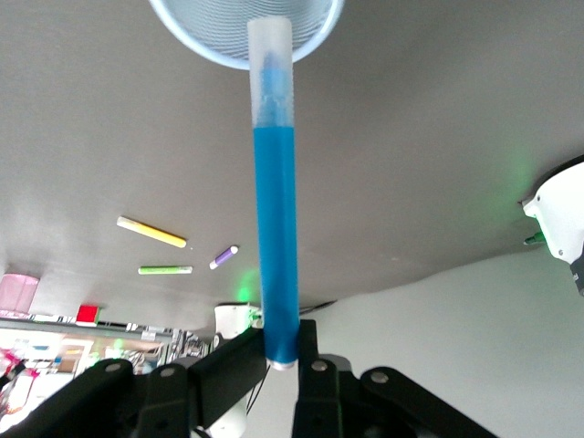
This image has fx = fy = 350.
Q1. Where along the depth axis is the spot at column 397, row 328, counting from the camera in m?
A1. Roughly 0.896 m

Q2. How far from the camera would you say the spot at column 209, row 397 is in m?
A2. Roughly 0.095 m

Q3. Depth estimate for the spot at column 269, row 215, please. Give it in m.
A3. Roughly 0.132 m

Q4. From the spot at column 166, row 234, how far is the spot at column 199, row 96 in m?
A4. Roughly 0.369 m

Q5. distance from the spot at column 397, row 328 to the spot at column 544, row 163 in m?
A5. Roughly 0.573 m

